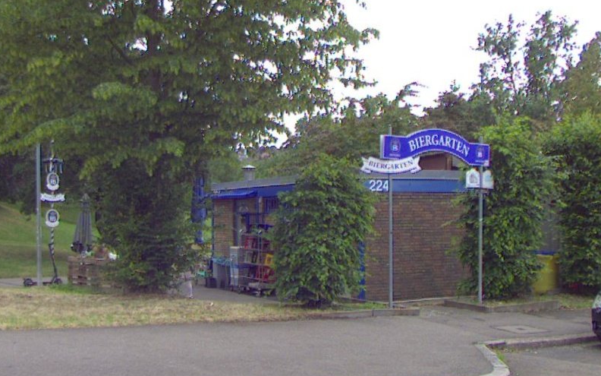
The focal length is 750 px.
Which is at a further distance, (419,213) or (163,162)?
(419,213)

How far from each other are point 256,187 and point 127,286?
7618 mm

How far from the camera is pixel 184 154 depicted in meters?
14.5

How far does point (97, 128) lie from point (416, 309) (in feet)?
19.6

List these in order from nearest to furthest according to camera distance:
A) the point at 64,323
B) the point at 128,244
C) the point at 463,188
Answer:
the point at 64,323 < the point at 128,244 < the point at 463,188

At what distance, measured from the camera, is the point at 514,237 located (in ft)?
47.4

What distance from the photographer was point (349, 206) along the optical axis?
1227 centimetres

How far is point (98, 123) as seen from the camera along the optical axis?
38.8 feet

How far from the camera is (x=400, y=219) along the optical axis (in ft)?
55.0

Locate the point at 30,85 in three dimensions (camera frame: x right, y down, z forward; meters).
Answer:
(-4.44, -1.63, 11.91)

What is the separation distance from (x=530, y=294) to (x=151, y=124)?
8101 millimetres

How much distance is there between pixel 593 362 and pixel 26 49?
355 inches

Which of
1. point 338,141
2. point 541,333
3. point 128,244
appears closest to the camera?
point 541,333

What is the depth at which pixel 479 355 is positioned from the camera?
8.73 metres

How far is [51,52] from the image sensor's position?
35.1 ft

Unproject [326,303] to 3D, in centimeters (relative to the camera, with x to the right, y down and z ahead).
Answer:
(39, 177, 1201)

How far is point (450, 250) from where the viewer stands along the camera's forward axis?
14.8 meters

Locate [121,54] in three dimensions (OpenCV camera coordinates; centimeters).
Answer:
(-344, -245, 1403)

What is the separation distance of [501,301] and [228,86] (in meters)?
6.22

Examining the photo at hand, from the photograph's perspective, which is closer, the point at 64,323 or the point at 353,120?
the point at 64,323

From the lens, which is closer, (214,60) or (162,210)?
(214,60)

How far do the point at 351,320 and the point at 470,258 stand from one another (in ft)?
12.9

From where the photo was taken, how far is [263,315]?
10578 mm
